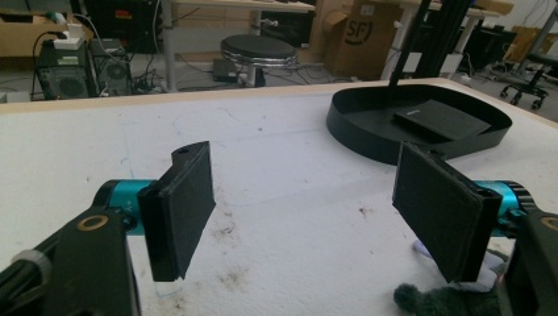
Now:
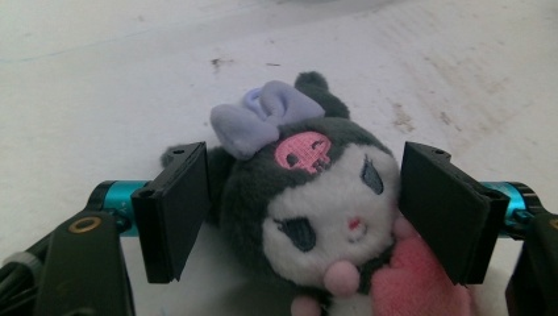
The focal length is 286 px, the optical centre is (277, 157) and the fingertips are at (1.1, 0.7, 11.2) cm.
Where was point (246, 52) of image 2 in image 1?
[378, 204]
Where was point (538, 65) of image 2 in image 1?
out of view
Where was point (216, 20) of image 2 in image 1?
[351, 182]
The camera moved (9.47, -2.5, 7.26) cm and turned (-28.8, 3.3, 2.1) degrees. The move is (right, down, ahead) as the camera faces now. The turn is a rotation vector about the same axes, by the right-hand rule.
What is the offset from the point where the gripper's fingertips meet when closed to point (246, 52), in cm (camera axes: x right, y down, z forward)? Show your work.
Match in image 1: (378, 204)
Lens distortion: small
Corrected for the turn = (378, 204) rotated by (28.8, -3.3, -2.1) degrees = (363, 53)
Disparity in x = 363 − 246 = 117 px
Pixels from centre = 363 − 277 = 86 px
Depth = (focal length × move right − pixels from centre × move ahead) ÷ disparity = (286 × 9.47 − 86 × 7.26) ÷ 117 = (2708.42 − 624.36) ÷ 117 = 2084.06 ÷ 117 = 17.8 cm
Right of the camera = (x − centre x) × depth ÷ focal length = (246 − 277) × 17.8 ÷ 286 = -1.9 cm
Down from the camera = (y − centre y) × depth ÷ focal length = (52 − 157) × 17.8 ÷ 286 = -6.5 cm
From the fingertips = (right, down, depth) − fingertips = (-1.9, -6.5, 17.8) − (1.1, 0.7, 11.2) = (-3.0, -7.2, 6.6) cm
Would closing now pinch that exact spot? no
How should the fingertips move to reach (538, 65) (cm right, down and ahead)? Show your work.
Match in image 1: out of view, so can't triangulate
Depth ≈ 22.0 cm
Right of the camera ≈ 20.3 cm
Down from the camera ≈ -7.1 cm
From the fingertips = (right, down, depth) − fingertips = (20.3, -7.1, 22.0) − (1.1, 0.7, 11.2) = (19.2, -7.8, 10.8) cm
Would closing now pinch that exact spot? no
